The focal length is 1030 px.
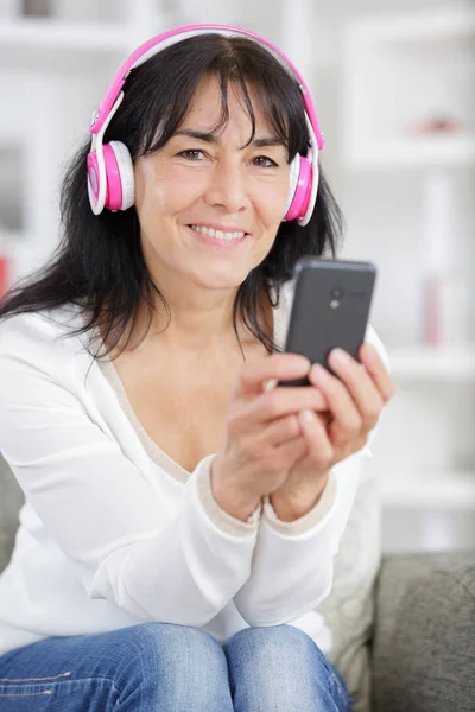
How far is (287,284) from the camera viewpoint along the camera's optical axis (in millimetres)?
1448

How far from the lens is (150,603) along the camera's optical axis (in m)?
1.10

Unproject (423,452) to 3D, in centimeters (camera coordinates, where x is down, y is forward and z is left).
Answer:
(27, 288, -52)

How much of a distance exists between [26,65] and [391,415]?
1366 mm

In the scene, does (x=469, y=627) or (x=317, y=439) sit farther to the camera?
(x=469, y=627)

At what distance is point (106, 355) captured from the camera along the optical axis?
1304 mm

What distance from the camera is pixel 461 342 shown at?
9.04 ft

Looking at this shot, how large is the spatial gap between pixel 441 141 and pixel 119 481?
1.74m

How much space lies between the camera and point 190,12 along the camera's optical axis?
2693 mm

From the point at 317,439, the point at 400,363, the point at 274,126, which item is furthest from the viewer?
the point at 400,363

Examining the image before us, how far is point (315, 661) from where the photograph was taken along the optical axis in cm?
116

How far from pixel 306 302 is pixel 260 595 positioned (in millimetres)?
395

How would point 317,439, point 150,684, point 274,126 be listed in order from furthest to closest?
point 274,126
point 150,684
point 317,439

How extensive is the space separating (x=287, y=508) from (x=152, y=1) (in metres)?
1.87

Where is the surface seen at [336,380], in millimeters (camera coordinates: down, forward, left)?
(21, 878, -85)

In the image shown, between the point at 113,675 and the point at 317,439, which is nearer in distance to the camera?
the point at 317,439

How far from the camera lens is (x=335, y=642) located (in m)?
1.46

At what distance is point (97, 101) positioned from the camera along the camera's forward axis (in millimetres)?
2795

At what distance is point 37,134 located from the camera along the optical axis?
2.75 metres

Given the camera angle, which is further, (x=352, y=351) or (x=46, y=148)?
(x=46, y=148)

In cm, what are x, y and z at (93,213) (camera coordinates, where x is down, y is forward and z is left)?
(-19, 134, 19)

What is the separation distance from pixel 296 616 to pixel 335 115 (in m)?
1.91

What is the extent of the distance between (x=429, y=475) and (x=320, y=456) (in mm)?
1956
